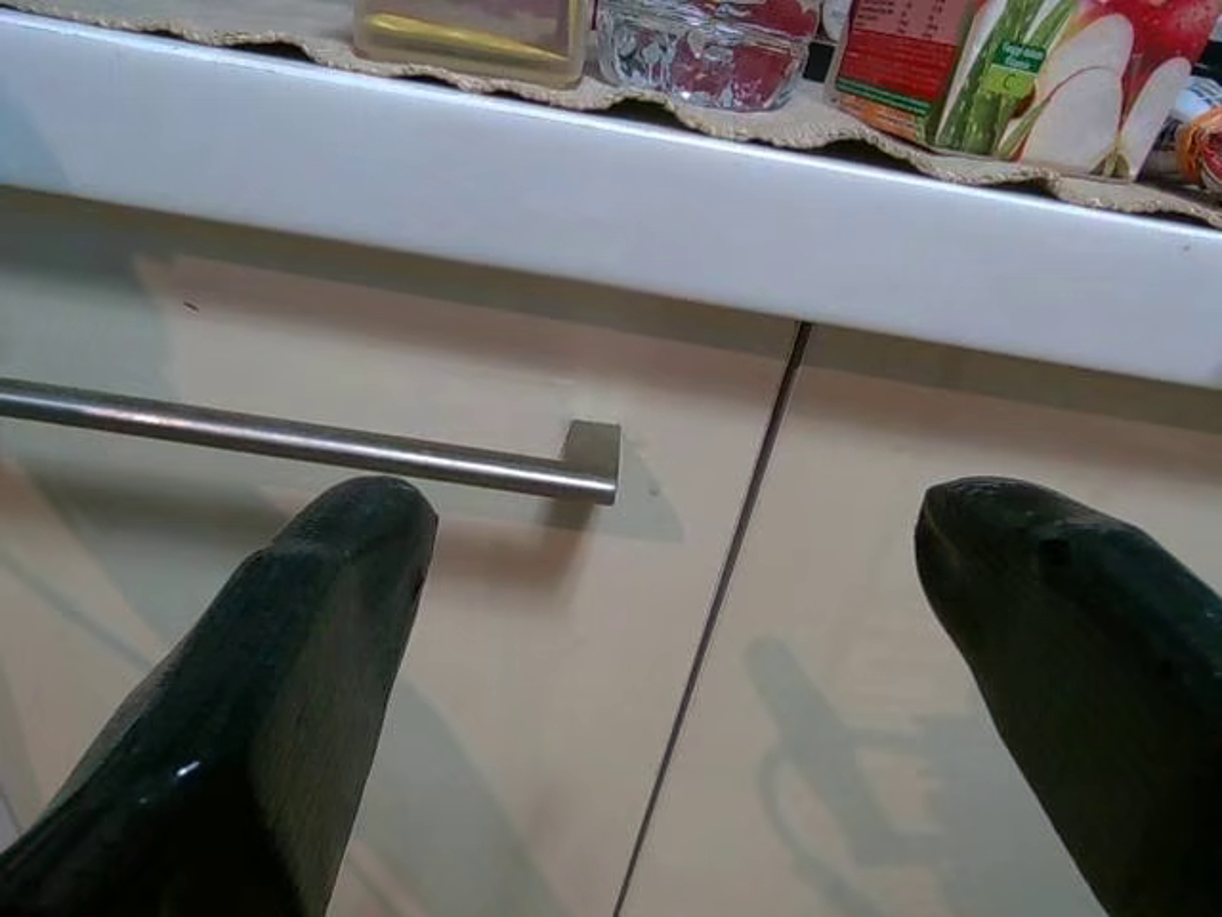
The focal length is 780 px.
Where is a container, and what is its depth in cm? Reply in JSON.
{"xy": [520, 39], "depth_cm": 18.6}
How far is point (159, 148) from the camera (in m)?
0.175
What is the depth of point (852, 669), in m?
0.274
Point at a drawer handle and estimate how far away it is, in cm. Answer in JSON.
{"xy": [583, 472], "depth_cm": 21.3}
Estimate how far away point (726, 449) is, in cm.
22.6
